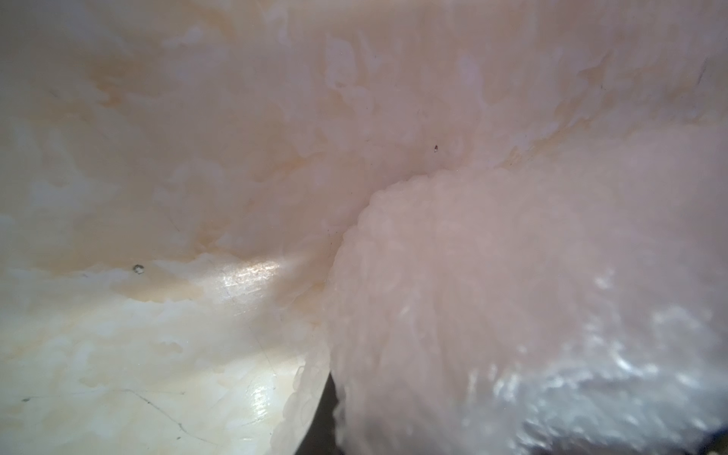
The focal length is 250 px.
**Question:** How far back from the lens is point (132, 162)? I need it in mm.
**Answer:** 87 mm

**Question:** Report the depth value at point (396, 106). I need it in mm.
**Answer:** 115 mm

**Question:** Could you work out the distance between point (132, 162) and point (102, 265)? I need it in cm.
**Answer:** 4 cm

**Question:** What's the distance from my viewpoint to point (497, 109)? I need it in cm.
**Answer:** 14 cm

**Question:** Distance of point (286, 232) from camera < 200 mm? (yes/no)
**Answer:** yes

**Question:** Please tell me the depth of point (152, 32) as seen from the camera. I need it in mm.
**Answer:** 79 mm

